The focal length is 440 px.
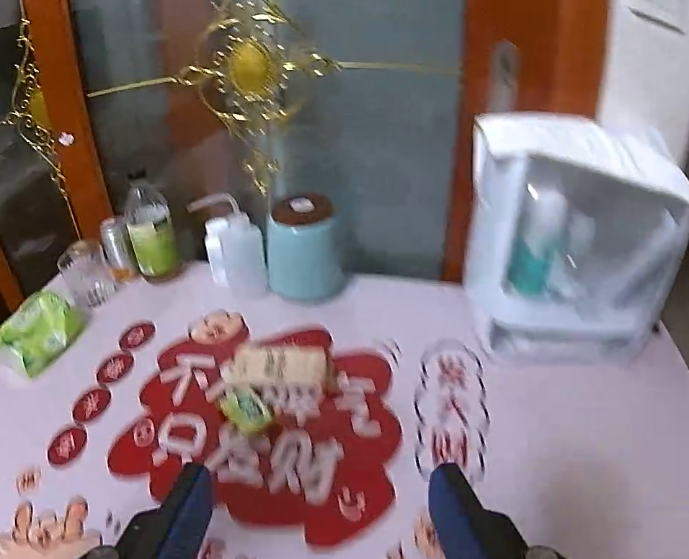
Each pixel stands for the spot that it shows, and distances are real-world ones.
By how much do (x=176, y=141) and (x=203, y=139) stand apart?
0.050 meters

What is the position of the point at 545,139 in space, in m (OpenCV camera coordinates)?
(0.206, -0.151, 0.408)

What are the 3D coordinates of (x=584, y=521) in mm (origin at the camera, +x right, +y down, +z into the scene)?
(255, 235, 356)

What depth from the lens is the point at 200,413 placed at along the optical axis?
478 millimetres

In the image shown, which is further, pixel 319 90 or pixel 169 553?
pixel 319 90

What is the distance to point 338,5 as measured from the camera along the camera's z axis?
52.3 cm

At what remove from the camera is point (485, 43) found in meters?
0.510

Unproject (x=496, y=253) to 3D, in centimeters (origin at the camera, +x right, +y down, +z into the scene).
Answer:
(16.9, -3.2, 47.4)

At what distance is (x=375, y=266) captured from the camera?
0.755m

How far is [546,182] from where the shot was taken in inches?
17.23

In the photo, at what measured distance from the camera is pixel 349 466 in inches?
16.69

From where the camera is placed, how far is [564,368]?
21.16 inches

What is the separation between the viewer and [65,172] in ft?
2.266

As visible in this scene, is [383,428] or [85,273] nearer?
[383,428]

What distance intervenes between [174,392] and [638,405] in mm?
610

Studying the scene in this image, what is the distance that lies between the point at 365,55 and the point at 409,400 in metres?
0.459

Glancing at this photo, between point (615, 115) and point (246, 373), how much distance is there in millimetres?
600

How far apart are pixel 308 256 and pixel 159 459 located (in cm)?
32.9

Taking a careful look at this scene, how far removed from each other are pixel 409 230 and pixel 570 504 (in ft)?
1.547

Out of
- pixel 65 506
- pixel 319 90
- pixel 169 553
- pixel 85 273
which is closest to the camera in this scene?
pixel 169 553

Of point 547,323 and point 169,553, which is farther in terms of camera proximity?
point 547,323

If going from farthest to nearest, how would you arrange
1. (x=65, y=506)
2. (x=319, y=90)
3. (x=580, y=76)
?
1. (x=319, y=90)
2. (x=580, y=76)
3. (x=65, y=506)

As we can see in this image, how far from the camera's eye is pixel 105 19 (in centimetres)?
55.1
